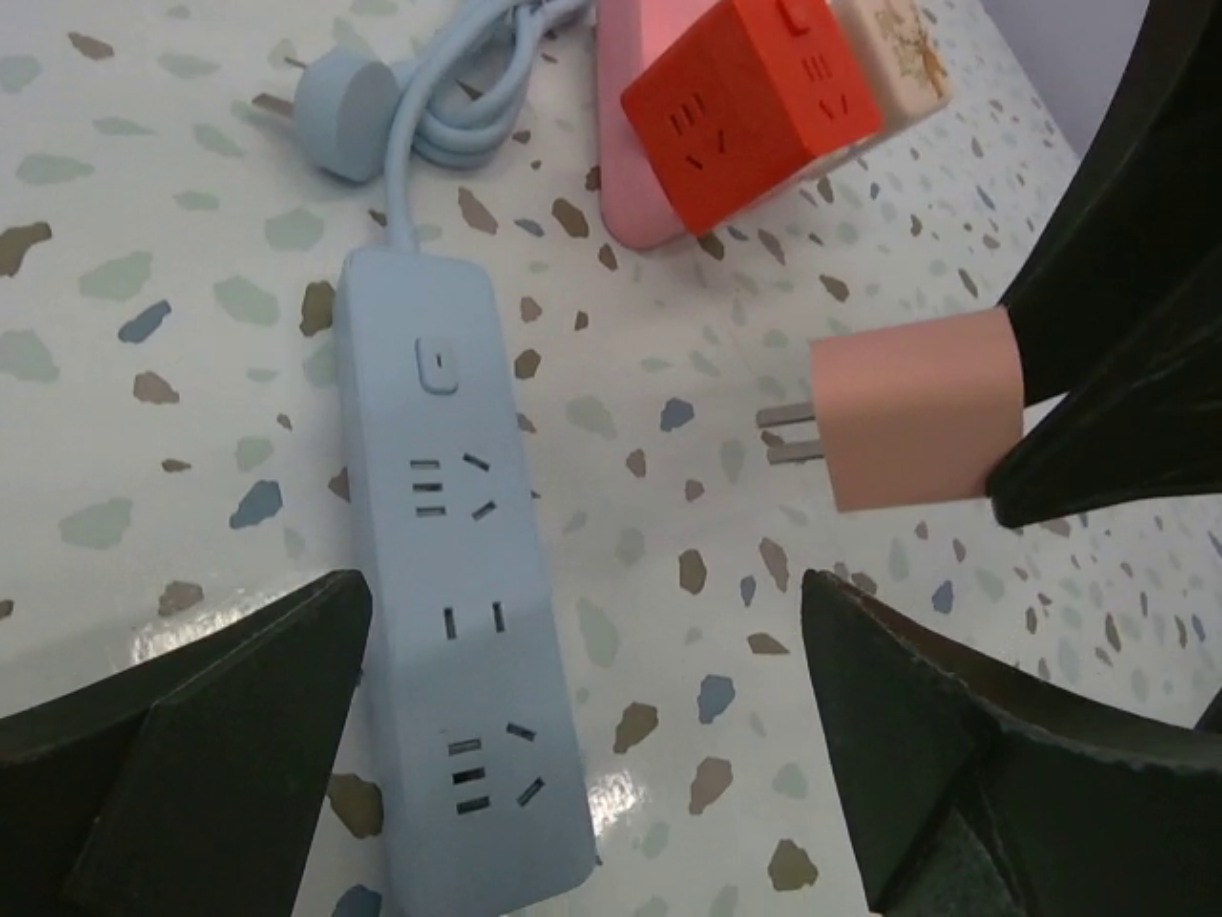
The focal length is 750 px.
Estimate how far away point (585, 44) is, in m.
0.341
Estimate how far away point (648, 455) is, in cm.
26.7
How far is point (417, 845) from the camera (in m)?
0.158
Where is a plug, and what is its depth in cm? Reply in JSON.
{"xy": [346, 100], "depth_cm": 21.8}
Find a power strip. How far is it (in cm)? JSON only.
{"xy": [489, 835], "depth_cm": 16.5}
